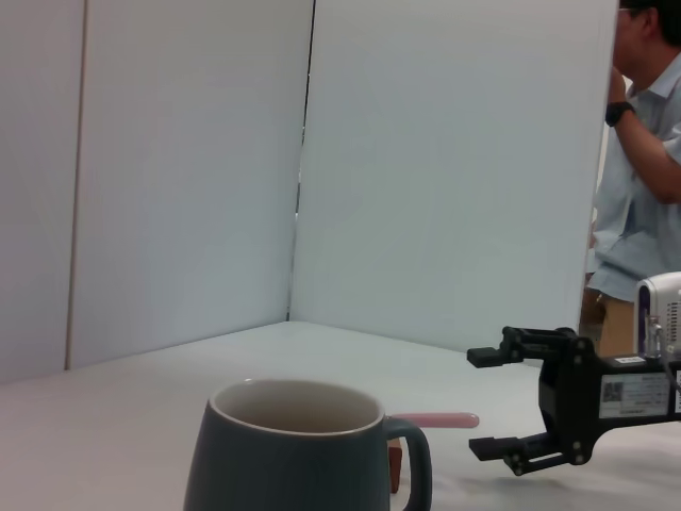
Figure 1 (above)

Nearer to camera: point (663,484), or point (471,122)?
Point (663,484).
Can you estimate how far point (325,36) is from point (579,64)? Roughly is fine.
34 cm.
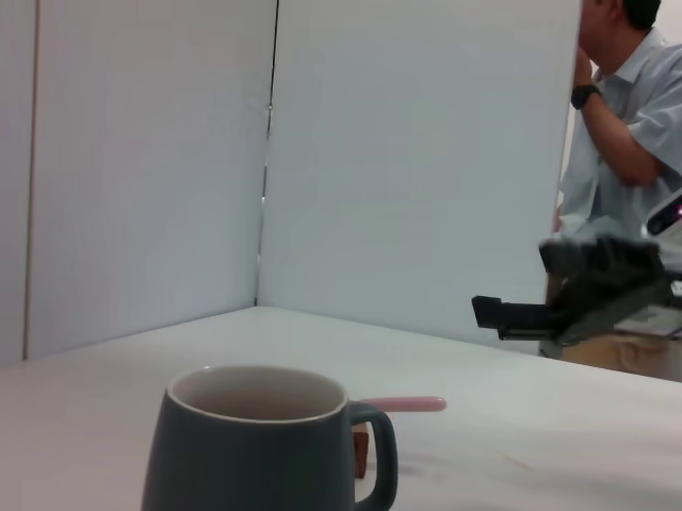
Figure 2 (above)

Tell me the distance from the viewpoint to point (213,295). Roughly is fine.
84 cm.
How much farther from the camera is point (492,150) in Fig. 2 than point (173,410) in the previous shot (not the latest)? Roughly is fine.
28 cm.
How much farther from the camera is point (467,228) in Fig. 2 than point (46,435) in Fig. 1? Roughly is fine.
37 cm.
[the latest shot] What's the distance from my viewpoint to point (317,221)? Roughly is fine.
91 cm.
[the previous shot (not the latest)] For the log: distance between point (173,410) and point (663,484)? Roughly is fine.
38 cm.
